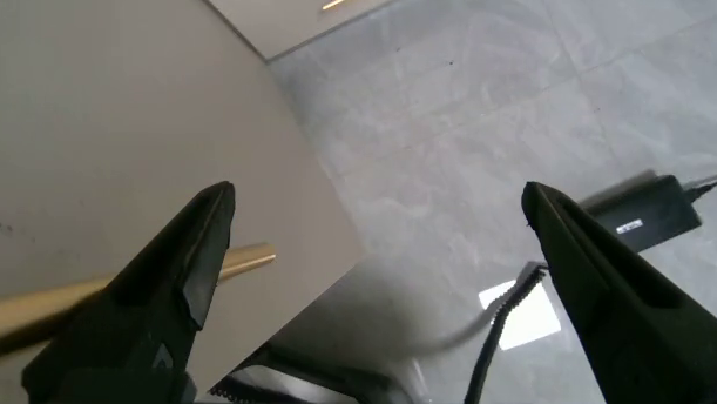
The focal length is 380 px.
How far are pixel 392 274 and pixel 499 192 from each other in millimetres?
252

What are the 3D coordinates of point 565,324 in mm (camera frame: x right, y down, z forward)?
(394, 234, 726)

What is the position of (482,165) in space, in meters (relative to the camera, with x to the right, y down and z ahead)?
(0.232, -0.069, 0.715)

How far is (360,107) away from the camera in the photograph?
29.90 inches

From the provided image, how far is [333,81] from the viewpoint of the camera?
76.8cm

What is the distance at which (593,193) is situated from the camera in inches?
27.08

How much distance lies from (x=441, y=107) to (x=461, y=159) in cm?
10.8

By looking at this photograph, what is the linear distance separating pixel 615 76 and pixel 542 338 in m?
0.499

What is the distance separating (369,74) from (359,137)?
0.128 m

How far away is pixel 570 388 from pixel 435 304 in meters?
0.292

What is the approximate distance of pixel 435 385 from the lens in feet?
2.472

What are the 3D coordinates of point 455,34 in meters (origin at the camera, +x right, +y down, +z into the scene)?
(0.188, -0.324, 0.737)

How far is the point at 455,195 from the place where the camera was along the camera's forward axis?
720 millimetres

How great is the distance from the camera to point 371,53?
0.754m

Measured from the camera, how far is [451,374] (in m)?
0.748

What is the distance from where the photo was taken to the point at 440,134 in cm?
73.2

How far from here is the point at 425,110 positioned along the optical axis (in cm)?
74.0

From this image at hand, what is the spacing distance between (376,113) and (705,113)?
57.5 centimetres
